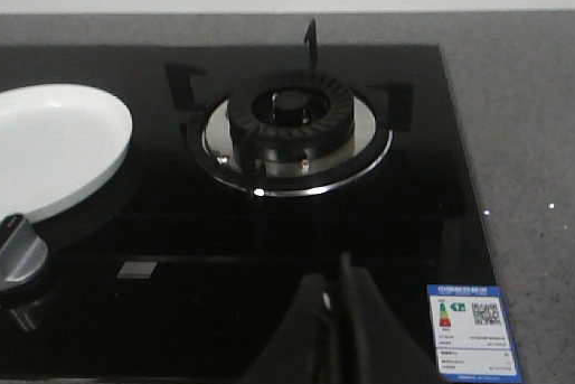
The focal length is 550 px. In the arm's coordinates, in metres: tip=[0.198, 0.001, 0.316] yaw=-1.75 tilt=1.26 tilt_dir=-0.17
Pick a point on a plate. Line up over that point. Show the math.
Plate: at (43, 153)
Spot straight below the gripper: below the picture
Gap right in the picture ~ -0.251 m
Gap up in the picture ~ 0.300 m
Picture right, in the arm's axes = (cos(yaw), sin(yaw)) = (cos(-1.75), sin(-1.75)) = (-0.178, -0.984)
Picture up, in the arm's axes = (-sin(yaw), cos(yaw)) = (0.984, -0.178)
Move = gap right * picture right + gap up * picture up = -0.251 * (-0.178, -0.984) + 0.300 * (0.984, -0.178) = (0.340, 0.194) m
New position = tip + move = (0.198, 0.001) + (0.340, 0.194) = (0.538, 0.195) m
Length of the move = sqrt(0.340**2 + 0.194**2) = 0.391 m
Lined up before moving (within 0.02 m)? 0.391 >= 0.02, so no
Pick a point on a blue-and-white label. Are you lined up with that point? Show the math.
Blue-and-white label: at (474, 334)
Spot straight below the gripper: below the picture
Gap right in the picture ~ 0.075 m
Gap up in the picture ~ 0.125 m
Picture right, in the arm's axes = (cos(yaw), sin(yaw)) = (cos(-1.75), sin(-1.75)) = (-0.178, -0.984)
Picture up, in the arm's axes = (-sin(yaw), cos(yaw)) = (0.984, -0.178)
Move = gap right * picture right + gap up * picture up = 0.075 * (-0.178, -0.984) + 0.125 * (0.984, -0.178) = (0.110, -0.096) m
New position = tip + move = (0.198, 0.001) + (0.110, -0.096) = (0.308, -0.095) m
Length of the move = sqrt(0.110**2 + (-0.096)**2) = 0.146 m
Lined up (within 0.02 m)? 0.146 >= 0.02, so no
